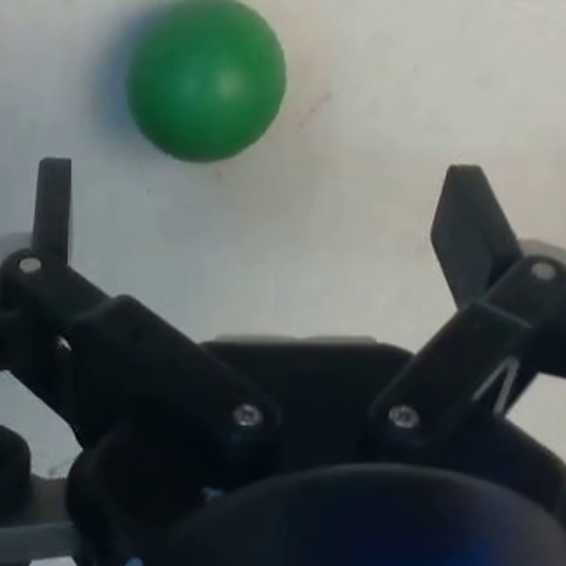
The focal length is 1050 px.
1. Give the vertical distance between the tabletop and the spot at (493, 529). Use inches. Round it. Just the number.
8
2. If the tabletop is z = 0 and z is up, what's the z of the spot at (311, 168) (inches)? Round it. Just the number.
0
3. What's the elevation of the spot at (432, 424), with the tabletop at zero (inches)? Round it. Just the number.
8
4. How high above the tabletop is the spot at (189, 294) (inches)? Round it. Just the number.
0
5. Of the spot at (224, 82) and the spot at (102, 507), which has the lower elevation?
spot at (224, 82)
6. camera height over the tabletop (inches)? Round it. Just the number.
11
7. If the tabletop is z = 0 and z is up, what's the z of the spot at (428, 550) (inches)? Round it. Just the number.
9
